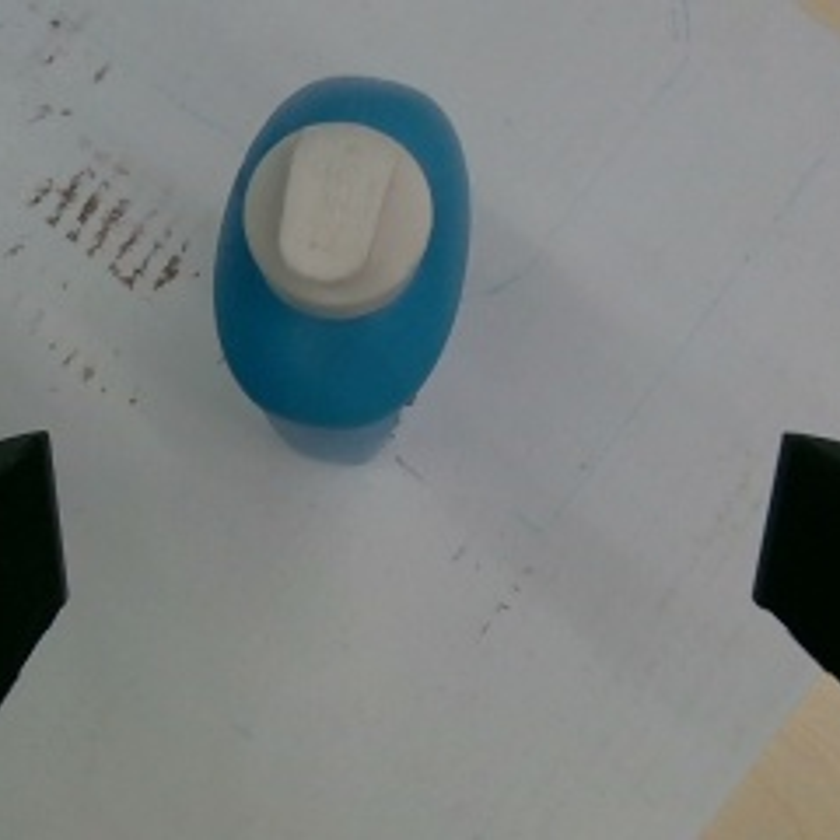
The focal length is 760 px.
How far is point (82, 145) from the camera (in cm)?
33.0
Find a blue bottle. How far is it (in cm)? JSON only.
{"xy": [341, 253], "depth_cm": 11.9}
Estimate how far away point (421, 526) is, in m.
0.312
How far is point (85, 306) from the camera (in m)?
0.324
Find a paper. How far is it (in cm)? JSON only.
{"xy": [435, 642], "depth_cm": 30.8}
